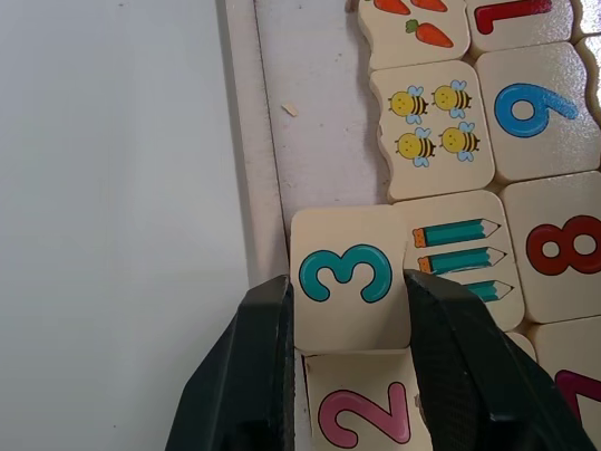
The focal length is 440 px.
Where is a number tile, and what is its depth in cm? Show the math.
Pixel: (577, 271)
Endpoints: (556, 178), (586, 316)
Size in pixels = √((586 − 556)² + (316 − 178)²) = 141 px
Actual size ≈ 3.5 cm
Distance from the camera = focal length × actual size ÷ size in pixels = 440 × 3.5 ÷ 141 = 10.9 cm
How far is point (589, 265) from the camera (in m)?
0.11
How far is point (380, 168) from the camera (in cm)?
11.6
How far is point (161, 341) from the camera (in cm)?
11.7
